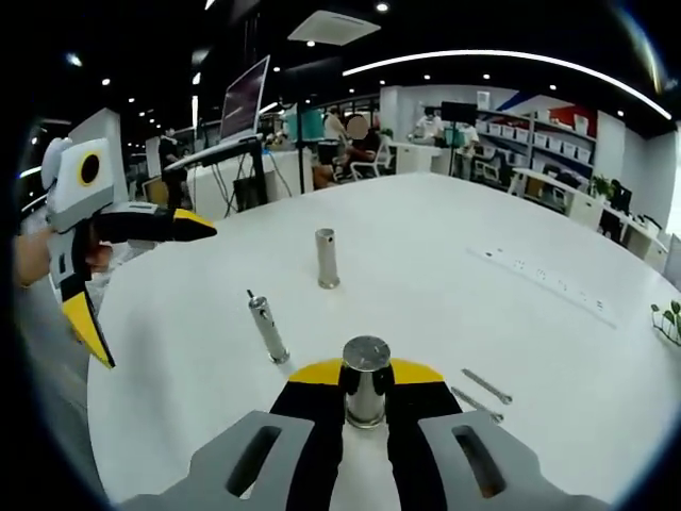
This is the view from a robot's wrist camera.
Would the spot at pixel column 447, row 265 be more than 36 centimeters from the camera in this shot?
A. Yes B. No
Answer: B.
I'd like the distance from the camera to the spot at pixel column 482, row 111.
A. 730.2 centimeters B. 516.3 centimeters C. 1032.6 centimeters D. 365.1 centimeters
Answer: D.
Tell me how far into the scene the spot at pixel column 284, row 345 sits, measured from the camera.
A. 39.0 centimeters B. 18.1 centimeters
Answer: B.
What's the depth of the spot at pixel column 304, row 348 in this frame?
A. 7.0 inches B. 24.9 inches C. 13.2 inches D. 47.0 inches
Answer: A.
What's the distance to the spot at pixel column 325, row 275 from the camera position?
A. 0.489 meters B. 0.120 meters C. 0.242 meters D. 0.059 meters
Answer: C.
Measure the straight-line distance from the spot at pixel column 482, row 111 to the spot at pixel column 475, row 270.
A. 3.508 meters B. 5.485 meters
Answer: B.
